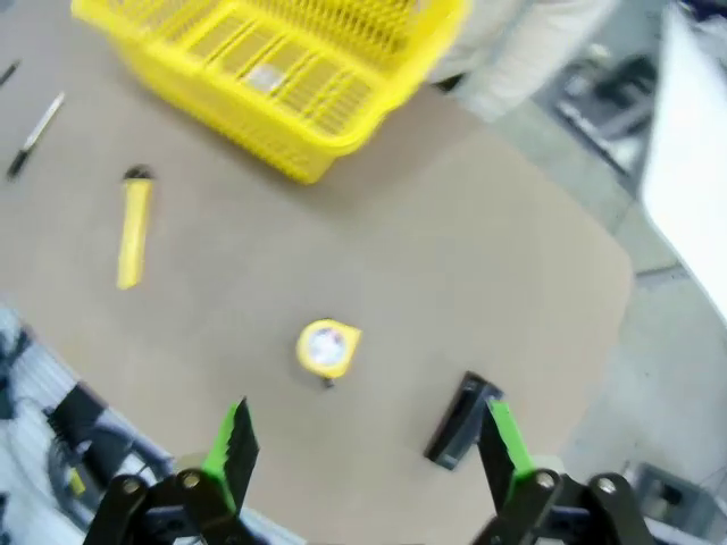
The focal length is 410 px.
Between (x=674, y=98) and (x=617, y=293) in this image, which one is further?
(x=674, y=98)

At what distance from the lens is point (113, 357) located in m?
0.445

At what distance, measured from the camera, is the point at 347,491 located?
44.1 centimetres

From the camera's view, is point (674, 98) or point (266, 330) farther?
point (674, 98)

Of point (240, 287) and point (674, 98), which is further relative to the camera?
point (674, 98)

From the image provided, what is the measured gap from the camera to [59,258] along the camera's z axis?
455mm

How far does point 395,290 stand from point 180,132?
342 millimetres

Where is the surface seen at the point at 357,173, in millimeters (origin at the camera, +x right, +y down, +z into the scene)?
(2, -134, 482)

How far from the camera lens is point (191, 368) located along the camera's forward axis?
1.477 feet

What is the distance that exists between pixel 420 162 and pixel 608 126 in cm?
147.4

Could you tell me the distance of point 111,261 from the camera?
0.460 m

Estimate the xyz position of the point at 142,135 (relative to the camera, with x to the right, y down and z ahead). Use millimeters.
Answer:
(-285, -201, 479)

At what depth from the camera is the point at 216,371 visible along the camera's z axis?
0.451 metres

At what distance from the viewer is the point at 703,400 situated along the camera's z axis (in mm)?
1354

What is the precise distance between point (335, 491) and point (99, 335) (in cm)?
34.5

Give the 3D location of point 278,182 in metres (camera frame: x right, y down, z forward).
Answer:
(-0.092, -0.124, 0.478)

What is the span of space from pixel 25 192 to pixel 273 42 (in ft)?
1.382

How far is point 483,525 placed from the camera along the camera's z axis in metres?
0.440

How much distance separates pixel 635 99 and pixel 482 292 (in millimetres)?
1717

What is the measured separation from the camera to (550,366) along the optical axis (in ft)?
1.530

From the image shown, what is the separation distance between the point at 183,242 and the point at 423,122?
0.331 meters
